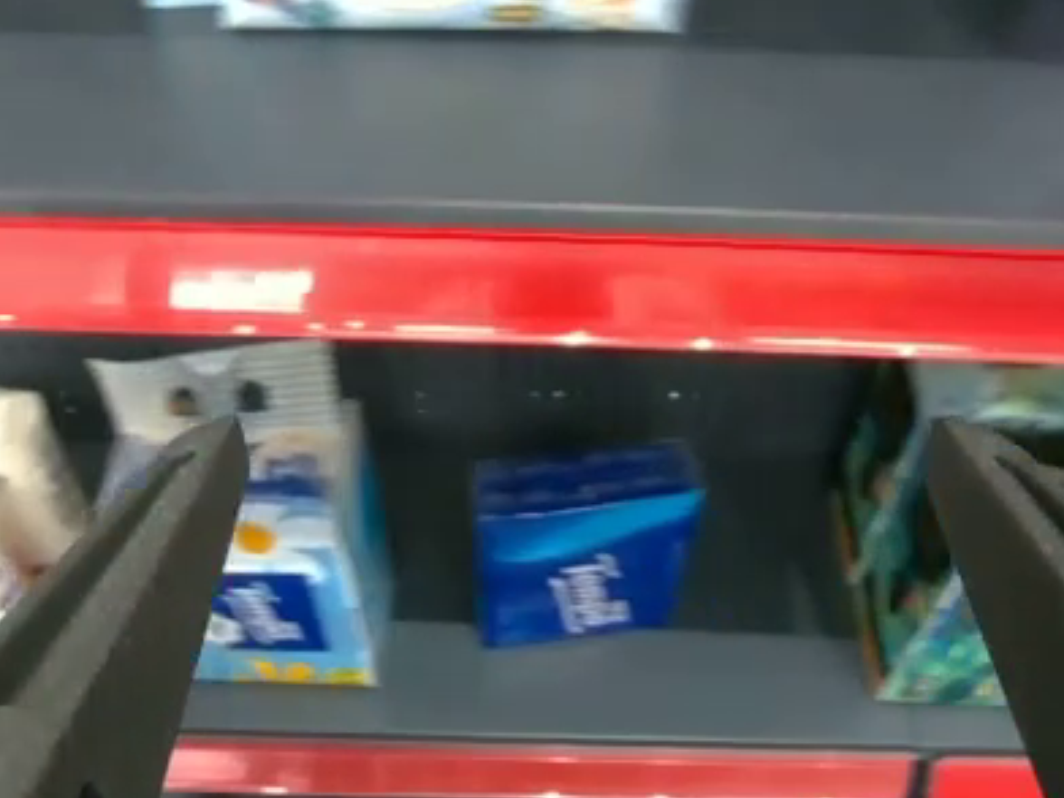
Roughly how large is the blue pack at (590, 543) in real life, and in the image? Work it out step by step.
True size: about 14.3 cm
Endpoints: (479, 556), (692, 533)
Apparent size = sqrt((692 - 479)^2 + (556 - 533)^2) = 214 px
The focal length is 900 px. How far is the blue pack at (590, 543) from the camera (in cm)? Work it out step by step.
Depth = focal length * true size / apparent size = 900 * 14.3 / 214 = 60.1 cm
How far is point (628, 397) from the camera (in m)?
0.754
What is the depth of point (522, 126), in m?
0.353
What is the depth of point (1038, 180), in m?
0.330
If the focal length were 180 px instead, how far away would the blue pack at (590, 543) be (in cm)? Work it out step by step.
Depth = focal length * true size / apparent size = 180 * 14.3 / 214 = 12.0 cm
